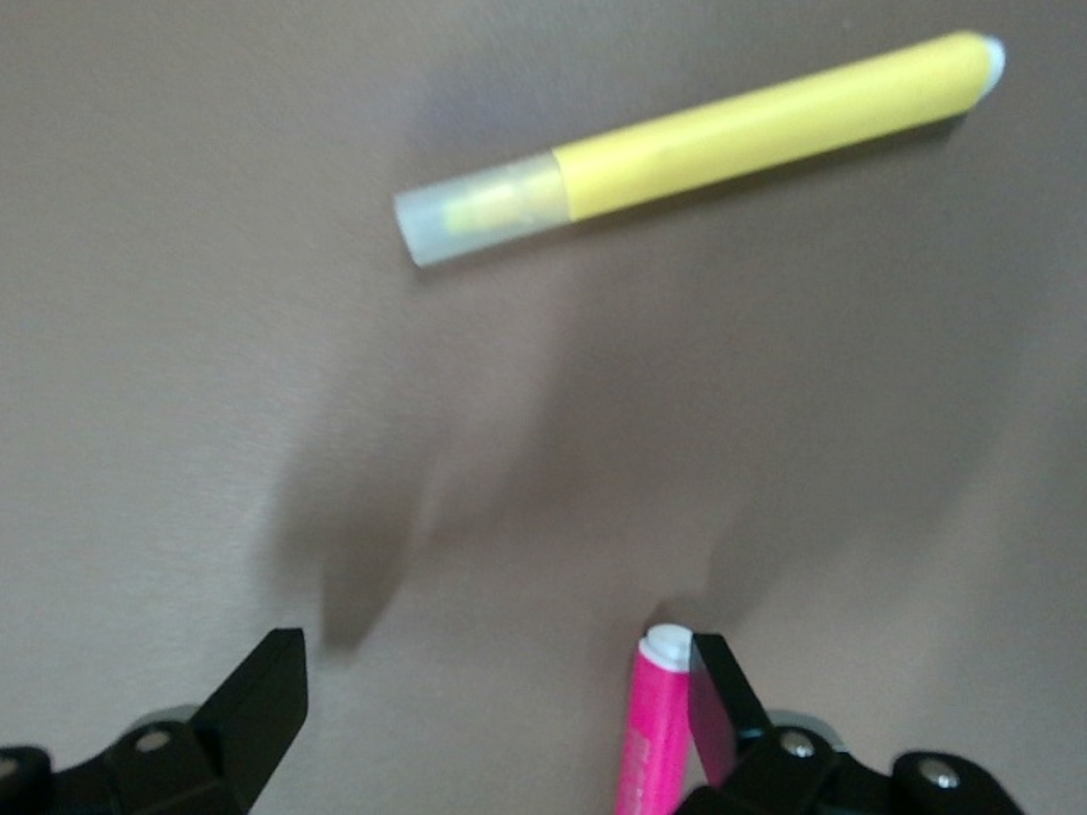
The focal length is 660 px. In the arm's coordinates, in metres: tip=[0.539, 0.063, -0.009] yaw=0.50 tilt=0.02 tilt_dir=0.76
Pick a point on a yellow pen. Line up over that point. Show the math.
Yellow pen: at (914, 85)
Where the gripper would land: (504, 649)
Error right in the image ≈ 0.093 m
Error up in the image ≈ 0.130 m
Image right, in the arm's axes = (cos(yaw), sin(yaw)) = (cos(0.50), sin(0.50)) = (0.878, 0.479)
Image up, in the arm's axes = (-sin(yaw), cos(yaw)) = (-0.479, 0.878)
Move = error right × image right + error up × image up = 0.093 × (0.878, 0.479) + 0.130 × (-0.479, 0.878) = (0.019, 0.159) m
Target = tip + move = (0.539, 0.063) + (0.019, 0.159) = (0.558, 0.222) m
Length of the move = √(0.019² + 0.159²) = 0.160 m
Already lined up (within 0.02 m)? 0.160 ≥ 0.02, so no
